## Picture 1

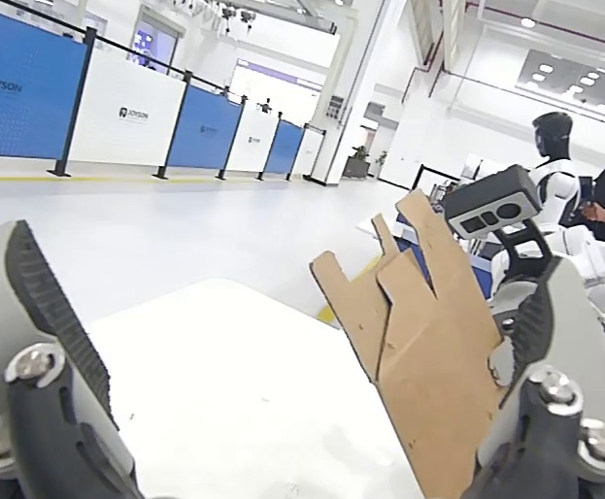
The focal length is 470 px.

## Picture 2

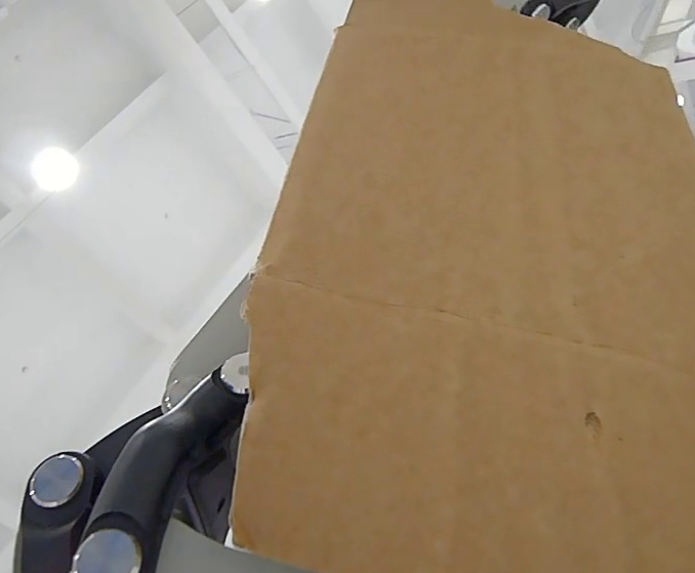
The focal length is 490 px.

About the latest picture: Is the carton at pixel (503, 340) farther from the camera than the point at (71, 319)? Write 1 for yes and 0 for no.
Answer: 0
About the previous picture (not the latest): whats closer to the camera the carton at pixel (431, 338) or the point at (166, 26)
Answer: The carton at pixel (431, 338).
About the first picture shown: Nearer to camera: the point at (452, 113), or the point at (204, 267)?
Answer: The point at (204, 267).
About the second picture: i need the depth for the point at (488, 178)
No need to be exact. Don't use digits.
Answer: Nine centimetres.
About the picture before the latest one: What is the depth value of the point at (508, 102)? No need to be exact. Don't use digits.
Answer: Six hundred seventy-four centimetres.
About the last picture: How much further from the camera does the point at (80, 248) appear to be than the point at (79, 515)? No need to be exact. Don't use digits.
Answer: Three hundred twenty-eight centimetres.
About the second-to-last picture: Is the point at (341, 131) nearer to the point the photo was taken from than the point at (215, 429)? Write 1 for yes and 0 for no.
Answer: 0
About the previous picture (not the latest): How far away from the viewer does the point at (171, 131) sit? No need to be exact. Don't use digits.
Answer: Four hundred sixty-eight centimetres.
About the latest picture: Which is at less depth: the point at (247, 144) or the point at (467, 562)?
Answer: The point at (467, 562).
